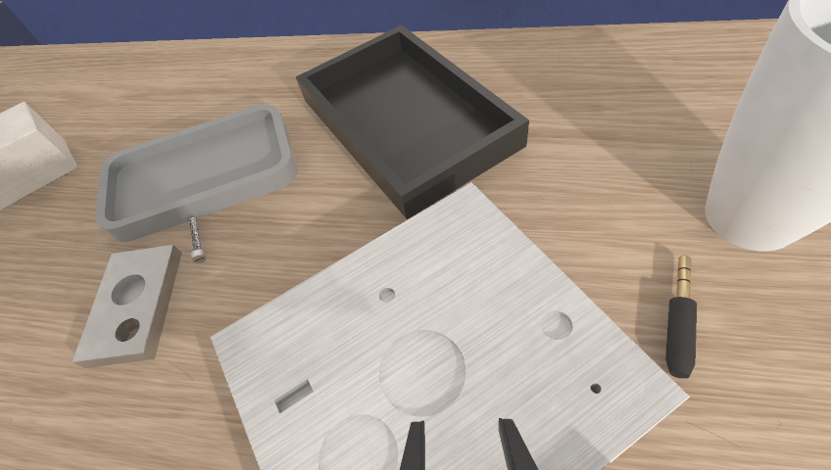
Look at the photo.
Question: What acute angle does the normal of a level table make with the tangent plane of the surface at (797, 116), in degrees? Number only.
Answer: 3

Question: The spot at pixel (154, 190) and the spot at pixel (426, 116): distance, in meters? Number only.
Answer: 0.219

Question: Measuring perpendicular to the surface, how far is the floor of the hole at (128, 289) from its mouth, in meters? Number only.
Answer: 0.007

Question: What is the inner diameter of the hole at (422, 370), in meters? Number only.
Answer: 0.043

